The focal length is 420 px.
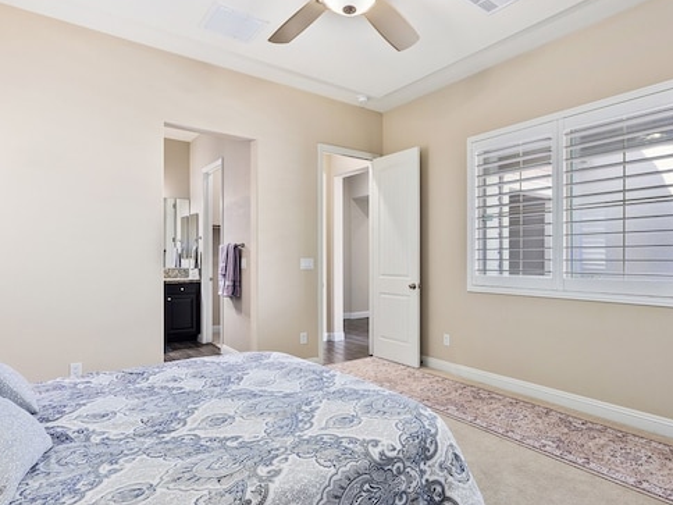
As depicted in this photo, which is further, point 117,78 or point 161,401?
point 117,78

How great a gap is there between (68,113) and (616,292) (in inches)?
167

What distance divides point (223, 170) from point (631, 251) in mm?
4427

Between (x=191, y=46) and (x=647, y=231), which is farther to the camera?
(x=191, y=46)

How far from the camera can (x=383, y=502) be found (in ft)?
3.88

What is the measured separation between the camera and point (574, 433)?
8.88 ft

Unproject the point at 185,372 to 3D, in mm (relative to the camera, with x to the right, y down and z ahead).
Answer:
(-710, 568, 2012)

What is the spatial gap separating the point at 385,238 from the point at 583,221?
2.15 metres

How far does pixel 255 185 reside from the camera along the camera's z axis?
167 inches

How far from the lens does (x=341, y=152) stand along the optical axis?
4.77 m

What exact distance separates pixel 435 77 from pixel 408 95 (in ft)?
1.69

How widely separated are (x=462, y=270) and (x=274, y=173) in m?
2.13

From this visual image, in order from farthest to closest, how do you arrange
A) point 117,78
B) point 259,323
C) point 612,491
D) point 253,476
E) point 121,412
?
point 259,323 > point 117,78 > point 612,491 > point 121,412 > point 253,476

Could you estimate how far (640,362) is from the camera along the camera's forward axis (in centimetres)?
279

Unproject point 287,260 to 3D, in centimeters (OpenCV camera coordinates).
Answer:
(-50, 9, 437)

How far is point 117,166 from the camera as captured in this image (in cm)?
345

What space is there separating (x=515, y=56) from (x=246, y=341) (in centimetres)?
375

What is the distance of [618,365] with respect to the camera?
2.91m

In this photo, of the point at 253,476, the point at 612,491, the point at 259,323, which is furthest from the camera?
the point at 259,323

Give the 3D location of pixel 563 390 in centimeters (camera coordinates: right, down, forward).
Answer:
(182, 110, 323)

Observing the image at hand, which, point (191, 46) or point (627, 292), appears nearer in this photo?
point (627, 292)

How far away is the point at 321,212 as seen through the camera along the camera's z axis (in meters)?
4.62

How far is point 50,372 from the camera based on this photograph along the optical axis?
3165 mm
